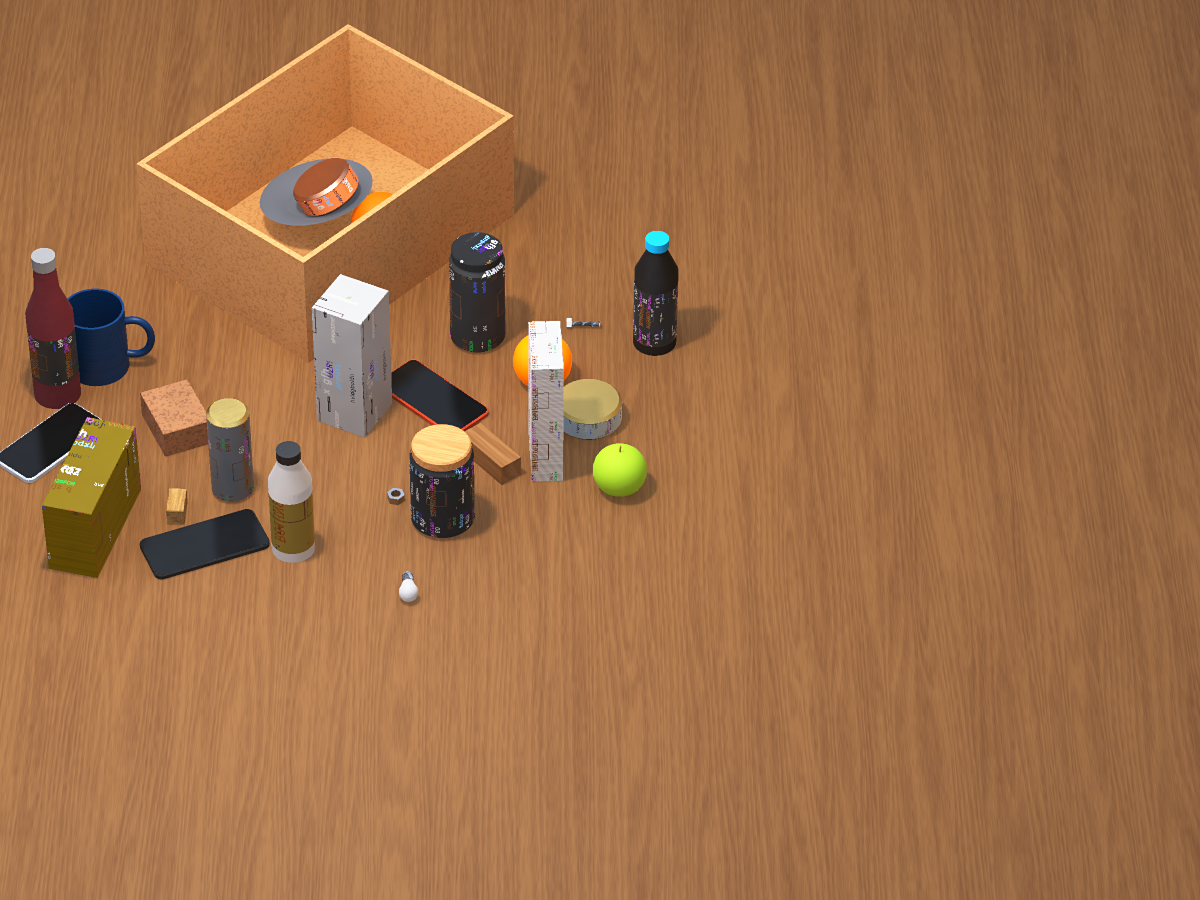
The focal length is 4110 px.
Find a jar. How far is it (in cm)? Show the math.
Pixel: (477, 292)
Opposite edges: (477, 232), (477, 351)
Size in pixels = 351 - 232 = 119 px
Physical size ~ 16.0 cm
Depth = focal length * physical size / size in pixels = 4110 * 16.0 / 119 = 552.6 cm
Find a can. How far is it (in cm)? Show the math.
Pixel: (591, 409)
Opposite edges: (563, 409), (621, 409)
Size in pixels = 621 - 563 = 58 px
Physical size ~ 7.3 cm
Depth = focal length * physical size / size in pixels = 4110 * 7.3 / 58 = 517.3 cm
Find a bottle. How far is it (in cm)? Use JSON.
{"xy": [291, 505], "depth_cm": 497.8}
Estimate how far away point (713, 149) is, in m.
5.64
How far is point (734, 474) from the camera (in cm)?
516.9
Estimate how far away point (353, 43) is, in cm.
556.4
